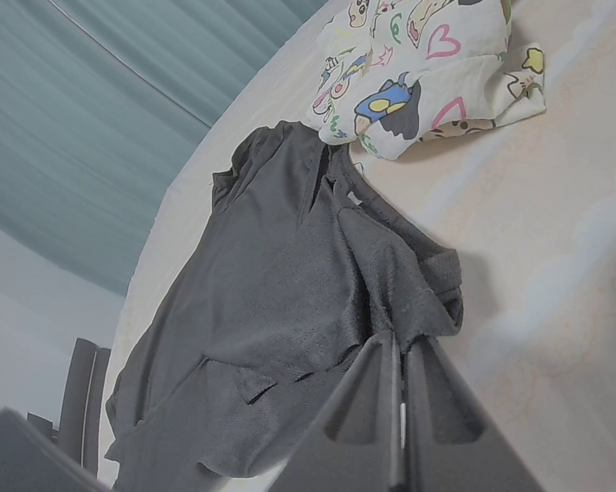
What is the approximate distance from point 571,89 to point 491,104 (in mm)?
47

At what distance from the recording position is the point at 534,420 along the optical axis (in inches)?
2.77

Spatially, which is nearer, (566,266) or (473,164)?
(566,266)

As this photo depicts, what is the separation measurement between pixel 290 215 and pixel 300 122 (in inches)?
5.53

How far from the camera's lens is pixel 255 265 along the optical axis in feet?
0.840

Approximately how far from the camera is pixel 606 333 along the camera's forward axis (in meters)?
0.059

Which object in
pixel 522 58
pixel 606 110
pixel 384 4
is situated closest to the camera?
pixel 606 110

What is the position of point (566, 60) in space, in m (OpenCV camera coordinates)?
(0.140, -0.101, 0.093)

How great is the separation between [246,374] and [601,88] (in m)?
0.273

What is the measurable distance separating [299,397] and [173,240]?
0.583 metres

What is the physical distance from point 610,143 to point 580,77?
0.167ft

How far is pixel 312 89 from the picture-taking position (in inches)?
14.99

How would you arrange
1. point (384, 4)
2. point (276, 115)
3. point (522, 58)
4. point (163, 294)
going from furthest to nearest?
point (163, 294)
point (276, 115)
point (384, 4)
point (522, 58)

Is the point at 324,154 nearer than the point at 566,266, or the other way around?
the point at 566,266

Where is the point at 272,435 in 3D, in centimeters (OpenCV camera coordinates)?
(-2.6, 10.9, 15.8)

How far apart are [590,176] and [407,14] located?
0.469 ft

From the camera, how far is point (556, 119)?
0.305 feet

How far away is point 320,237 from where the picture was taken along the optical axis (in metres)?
0.189

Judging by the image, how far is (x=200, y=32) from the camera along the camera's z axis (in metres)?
1.233

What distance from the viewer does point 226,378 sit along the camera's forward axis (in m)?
0.223

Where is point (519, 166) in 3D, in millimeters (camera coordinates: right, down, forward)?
(97, -35, 104)

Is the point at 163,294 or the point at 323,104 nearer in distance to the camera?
the point at 323,104

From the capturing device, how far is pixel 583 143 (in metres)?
0.079
